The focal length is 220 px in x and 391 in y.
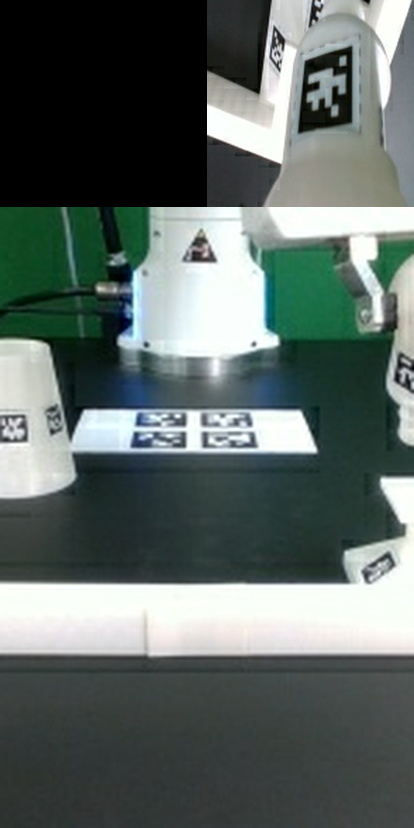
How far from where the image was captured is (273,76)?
0.721 ft

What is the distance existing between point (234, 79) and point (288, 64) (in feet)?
0.311

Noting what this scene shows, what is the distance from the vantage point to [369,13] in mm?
202

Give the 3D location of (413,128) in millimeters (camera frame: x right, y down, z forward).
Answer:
(118, 16, 253)

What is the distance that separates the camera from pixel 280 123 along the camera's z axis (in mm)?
183

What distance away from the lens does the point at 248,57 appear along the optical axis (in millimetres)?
223

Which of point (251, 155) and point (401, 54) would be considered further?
point (251, 155)

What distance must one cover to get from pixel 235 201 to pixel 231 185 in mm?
17

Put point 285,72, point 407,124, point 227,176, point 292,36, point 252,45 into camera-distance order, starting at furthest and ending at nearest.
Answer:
point 227,176 > point 407,124 > point 252,45 > point 292,36 > point 285,72

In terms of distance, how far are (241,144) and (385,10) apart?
0.486 feet

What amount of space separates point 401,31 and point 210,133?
19.2cm

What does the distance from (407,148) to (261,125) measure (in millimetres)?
170

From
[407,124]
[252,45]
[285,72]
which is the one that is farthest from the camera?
[407,124]

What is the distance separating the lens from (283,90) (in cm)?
16.9

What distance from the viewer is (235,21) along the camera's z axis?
8.37 inches

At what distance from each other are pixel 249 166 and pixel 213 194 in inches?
2.20

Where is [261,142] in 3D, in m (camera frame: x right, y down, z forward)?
(-0.048, 0.022, 0.218)

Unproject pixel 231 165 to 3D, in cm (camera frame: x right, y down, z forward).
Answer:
(-9.4, 4.2, 26.7)

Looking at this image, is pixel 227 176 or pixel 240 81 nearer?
pixel 240 81

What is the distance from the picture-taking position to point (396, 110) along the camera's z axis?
0.245 metres

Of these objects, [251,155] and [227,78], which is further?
[251,155]

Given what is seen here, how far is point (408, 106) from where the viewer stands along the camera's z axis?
0.243 metres

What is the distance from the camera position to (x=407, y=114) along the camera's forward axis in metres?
0.246
